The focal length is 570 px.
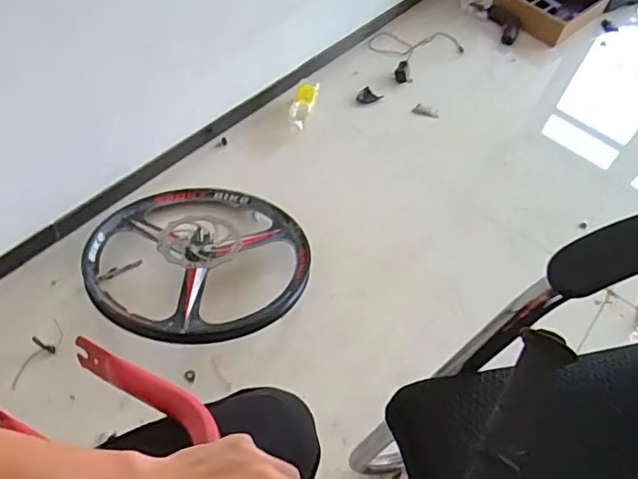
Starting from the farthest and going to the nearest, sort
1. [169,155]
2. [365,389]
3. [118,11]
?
[169,155] > [365,389] > [118,11]

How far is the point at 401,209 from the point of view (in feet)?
4.269

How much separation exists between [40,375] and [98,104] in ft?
1.591

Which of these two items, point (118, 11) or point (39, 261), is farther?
point (39, 261)

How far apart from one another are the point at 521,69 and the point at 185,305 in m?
1.280

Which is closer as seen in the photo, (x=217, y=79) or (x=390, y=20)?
(x=217, y=79)

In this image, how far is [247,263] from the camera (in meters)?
1.174

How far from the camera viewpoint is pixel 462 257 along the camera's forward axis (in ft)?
3.966

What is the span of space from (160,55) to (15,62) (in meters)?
0.302

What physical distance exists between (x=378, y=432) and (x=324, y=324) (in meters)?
0.359

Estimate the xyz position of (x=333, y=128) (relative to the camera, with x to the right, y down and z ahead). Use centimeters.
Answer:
(3.5, -27.6, 141.1)

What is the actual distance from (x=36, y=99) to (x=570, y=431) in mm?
869

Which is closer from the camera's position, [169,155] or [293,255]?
[293,255]

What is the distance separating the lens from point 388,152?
4.642 feet

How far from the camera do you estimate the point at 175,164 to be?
1273 millimetres

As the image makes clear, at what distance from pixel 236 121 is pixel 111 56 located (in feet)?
1.469

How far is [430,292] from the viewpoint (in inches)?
44.52

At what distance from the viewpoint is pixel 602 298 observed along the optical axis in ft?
3.961

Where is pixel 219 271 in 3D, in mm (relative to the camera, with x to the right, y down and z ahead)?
(-204, 67, 1171)

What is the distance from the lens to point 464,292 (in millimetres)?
1149

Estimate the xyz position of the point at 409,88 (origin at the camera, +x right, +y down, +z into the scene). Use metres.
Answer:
(0.251, -0.421, 1.583)

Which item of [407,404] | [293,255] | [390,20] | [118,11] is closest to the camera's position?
[407,404]

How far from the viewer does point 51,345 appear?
98.8 centimetres
